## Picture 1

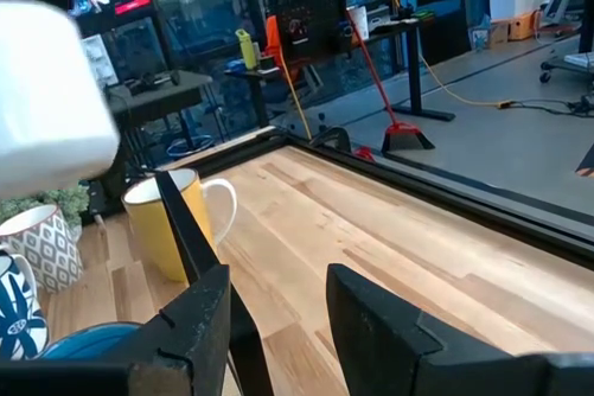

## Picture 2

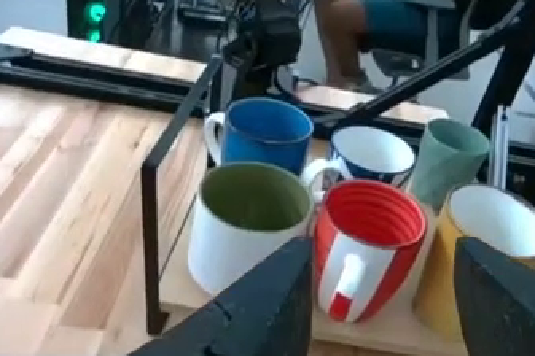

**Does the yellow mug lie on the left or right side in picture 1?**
left

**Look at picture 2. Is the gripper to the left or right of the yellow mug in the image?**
left

